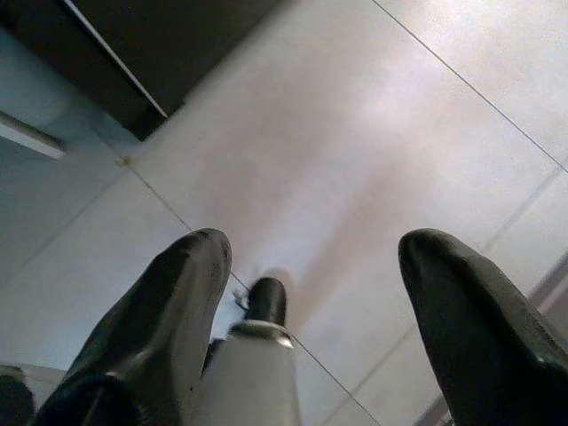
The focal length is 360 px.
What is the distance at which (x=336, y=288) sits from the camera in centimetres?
65.4

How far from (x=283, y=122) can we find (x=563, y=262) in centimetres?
58.6

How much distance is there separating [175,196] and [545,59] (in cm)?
77.8

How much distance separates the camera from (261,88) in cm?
69.2

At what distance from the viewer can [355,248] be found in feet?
2.176

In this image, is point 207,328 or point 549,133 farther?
point 549,133

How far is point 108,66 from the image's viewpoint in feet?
1.588

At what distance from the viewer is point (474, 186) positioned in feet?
2.235

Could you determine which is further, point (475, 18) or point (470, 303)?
point (475, 18)

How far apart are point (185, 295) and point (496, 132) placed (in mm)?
781

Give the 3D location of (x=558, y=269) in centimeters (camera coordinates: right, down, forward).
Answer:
(51.5, 10.8, 66.5)

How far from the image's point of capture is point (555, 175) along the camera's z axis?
2.251 feet

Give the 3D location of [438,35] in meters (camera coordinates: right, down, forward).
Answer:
(0.312, -0.351, 0.712)

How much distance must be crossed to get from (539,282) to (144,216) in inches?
29.36

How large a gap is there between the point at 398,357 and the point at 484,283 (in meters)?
0.651

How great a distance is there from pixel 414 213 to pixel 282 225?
0.813ft

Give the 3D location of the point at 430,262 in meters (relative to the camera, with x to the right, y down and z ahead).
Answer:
(0.035, 0.012, 0.085)

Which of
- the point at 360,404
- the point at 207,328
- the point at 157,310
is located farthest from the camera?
the point at 360,404

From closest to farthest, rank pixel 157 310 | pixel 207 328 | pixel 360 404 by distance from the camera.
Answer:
pixel 157 310, pixel 207 328, pixel 360 404

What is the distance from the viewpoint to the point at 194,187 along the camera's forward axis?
0.672m

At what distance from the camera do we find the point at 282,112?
68.8cm

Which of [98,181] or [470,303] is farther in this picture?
[98,181]

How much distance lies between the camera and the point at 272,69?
696mm
